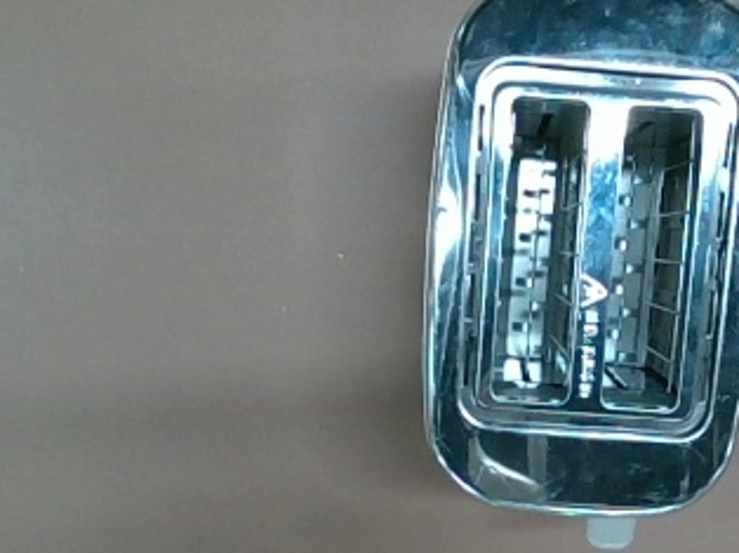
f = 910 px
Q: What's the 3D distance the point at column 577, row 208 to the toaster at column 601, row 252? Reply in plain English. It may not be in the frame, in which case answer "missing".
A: Looks like 0.027 metres.
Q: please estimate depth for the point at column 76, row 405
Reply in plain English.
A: The camera is 0.640 metres from the point at column 76, row 405.
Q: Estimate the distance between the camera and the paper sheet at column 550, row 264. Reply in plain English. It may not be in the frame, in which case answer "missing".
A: missing
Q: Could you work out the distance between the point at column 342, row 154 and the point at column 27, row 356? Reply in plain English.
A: Roughly 0.251 metres in a straight line.
